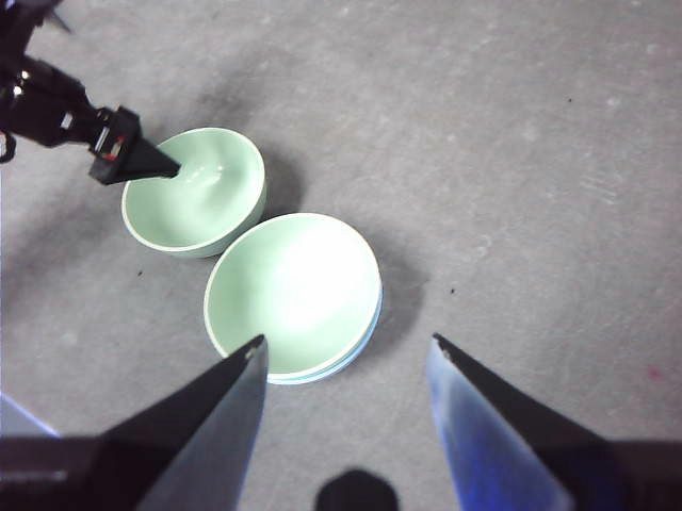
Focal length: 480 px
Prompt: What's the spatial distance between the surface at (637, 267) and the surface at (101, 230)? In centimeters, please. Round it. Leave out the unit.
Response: 51

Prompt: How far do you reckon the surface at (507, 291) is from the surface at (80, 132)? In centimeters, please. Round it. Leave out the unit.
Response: 37

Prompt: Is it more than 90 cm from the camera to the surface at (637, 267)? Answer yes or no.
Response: No.

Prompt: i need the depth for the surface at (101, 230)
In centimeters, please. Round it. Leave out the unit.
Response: 51

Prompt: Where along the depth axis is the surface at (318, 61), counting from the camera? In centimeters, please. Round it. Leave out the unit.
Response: 57

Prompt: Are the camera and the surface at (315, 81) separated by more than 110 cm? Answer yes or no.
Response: No.

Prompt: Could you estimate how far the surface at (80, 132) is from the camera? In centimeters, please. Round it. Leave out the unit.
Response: 38

